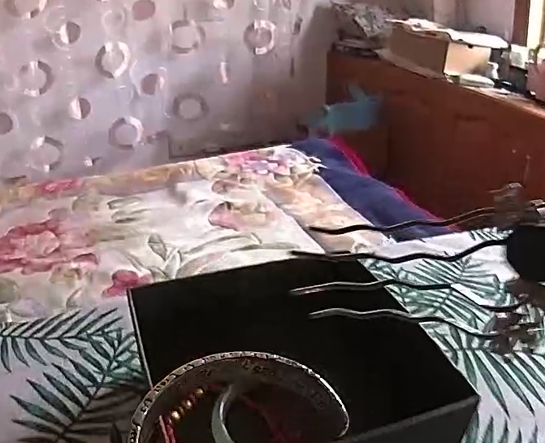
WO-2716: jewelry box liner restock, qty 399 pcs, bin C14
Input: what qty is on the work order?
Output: The work order lists 399 pcs.
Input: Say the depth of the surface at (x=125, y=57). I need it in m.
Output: approximately 1.9 meters
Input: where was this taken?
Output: It's indoors, looking across a bed with patterned covers.
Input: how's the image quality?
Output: Soft and a bit blurry, indoor light
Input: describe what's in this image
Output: A wavy-pronged gripper reaches in from the right over an open black box with a silver bangle and other ring-shaped jewelry at its near edge, on a bed with floral and leaf-print covers.
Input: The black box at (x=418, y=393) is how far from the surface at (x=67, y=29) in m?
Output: approximately 1.9 meters
